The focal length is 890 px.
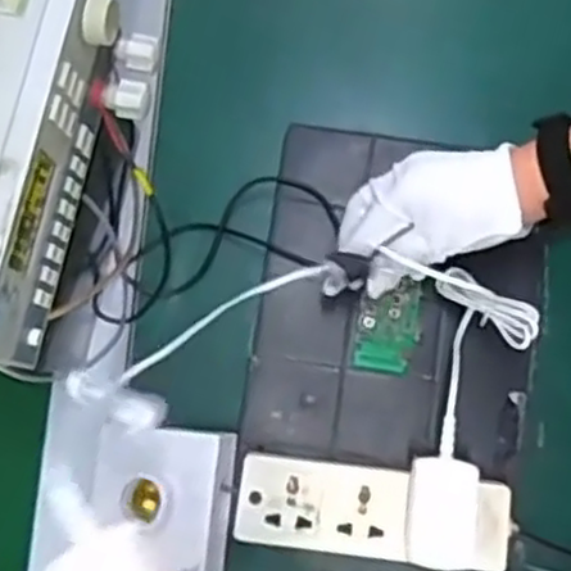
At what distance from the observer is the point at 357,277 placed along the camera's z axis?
1.787 ft

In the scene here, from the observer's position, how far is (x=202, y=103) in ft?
2.318

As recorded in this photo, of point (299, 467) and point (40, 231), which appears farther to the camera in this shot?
point (299, 467)

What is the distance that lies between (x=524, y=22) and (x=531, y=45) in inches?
0.79

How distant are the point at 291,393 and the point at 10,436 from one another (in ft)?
0.702

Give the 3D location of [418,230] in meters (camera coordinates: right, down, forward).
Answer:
(0.080, -0.033, 0.532)

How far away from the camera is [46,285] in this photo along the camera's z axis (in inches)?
20.36

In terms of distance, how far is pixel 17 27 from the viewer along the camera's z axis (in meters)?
0.470

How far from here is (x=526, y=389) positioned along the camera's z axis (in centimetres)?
60.9

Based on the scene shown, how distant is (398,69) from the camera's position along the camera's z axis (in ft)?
2.308

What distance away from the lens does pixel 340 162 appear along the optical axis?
63.0 centimetres

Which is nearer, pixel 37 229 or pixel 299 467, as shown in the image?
pixel 37 229

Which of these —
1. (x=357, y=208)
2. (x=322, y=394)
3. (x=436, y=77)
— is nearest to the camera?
(x=357, y=208)

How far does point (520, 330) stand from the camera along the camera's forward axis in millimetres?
536

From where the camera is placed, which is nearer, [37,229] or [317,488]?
[37,229]

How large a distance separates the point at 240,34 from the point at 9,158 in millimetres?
300

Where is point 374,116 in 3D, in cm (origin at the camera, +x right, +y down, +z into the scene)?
(7.3, -13.9, 71.7)

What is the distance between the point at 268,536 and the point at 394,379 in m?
0.128

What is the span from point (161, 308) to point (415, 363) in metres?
0.185

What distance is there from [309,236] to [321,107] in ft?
0.481

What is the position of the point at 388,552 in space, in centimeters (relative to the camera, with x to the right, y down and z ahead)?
(6.5, 16.3, 57.4)

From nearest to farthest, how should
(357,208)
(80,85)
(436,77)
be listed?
(80,85) → (357,208) → (436,77)

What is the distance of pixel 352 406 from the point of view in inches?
24.15
